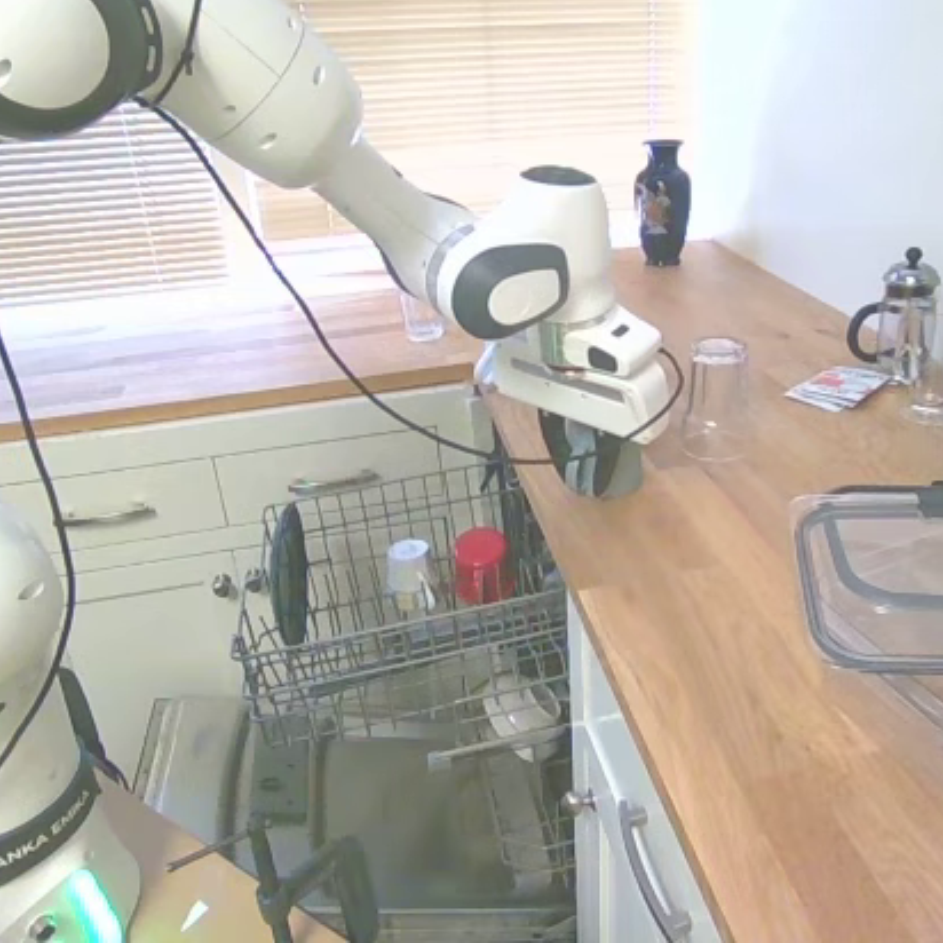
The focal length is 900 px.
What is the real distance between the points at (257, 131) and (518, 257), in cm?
23.7
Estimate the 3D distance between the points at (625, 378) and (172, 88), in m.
0.445
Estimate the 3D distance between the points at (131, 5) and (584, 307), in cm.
44.3
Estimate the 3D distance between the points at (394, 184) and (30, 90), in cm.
36.1
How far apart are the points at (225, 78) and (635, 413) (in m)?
0.459
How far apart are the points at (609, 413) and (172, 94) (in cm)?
47.5
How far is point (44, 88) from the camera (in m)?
0.468
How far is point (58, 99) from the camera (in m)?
0.476
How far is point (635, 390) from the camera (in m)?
0.828
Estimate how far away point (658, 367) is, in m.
0.847
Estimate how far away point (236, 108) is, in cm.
58.9
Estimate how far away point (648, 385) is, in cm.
83.4
